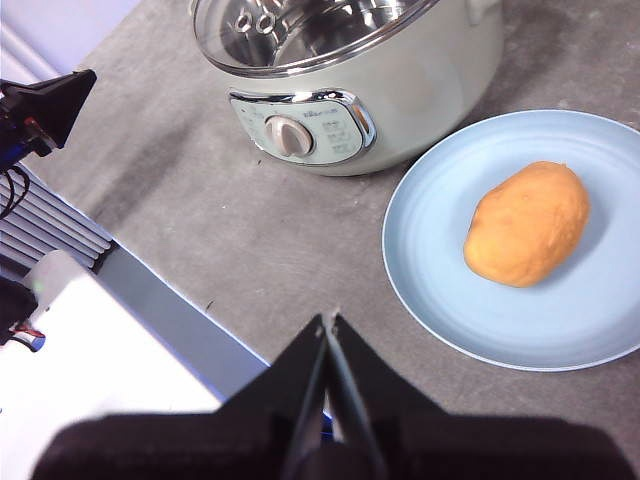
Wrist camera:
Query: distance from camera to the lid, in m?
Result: 0.469 metres
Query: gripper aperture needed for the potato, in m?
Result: 0.060 metres
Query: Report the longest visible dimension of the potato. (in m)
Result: 0.086 metres
